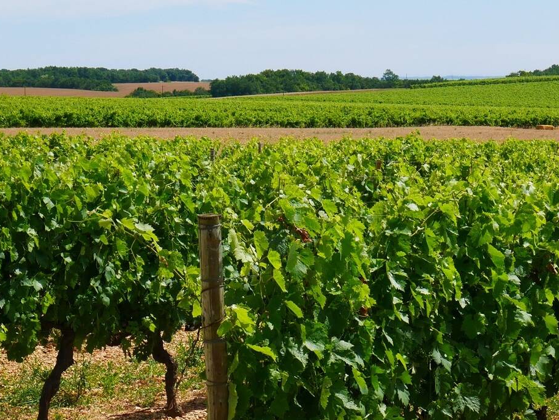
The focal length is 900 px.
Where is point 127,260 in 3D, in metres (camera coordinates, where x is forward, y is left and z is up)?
(6.17, 1.02, -0.34)

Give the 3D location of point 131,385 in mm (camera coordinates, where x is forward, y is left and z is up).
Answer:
(8365, 1351, -1602)

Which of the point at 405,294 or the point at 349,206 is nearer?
the point at 405,294

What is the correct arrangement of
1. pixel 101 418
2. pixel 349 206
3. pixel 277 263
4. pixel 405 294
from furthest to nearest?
pixel 101 418 > pixel 349 206 > pixel 405 294 > pixel 277 263

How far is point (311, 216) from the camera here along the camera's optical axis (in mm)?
3944

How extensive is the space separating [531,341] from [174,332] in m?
2.79

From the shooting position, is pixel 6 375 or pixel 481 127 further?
pixel 481 127

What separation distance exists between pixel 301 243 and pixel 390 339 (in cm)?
77

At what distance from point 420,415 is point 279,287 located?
136 centimetres

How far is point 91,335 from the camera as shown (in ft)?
20.7

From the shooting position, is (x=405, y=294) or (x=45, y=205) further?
(x=45, y=205)

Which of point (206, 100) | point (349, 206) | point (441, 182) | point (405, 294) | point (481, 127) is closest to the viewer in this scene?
point (405, 294)

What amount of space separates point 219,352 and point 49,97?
6218cm

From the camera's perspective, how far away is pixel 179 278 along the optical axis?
6238 millimetres

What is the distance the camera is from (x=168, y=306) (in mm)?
6435

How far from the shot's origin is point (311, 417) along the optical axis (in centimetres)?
407

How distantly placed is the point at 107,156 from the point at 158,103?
4529cm

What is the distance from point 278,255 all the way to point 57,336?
3.45 meters

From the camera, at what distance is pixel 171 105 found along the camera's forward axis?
2113 inches

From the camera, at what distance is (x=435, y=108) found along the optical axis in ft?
204

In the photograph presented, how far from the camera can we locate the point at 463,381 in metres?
4.66

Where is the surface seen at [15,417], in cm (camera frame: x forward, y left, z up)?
(742, 212, -167)

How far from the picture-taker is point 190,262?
6.21m
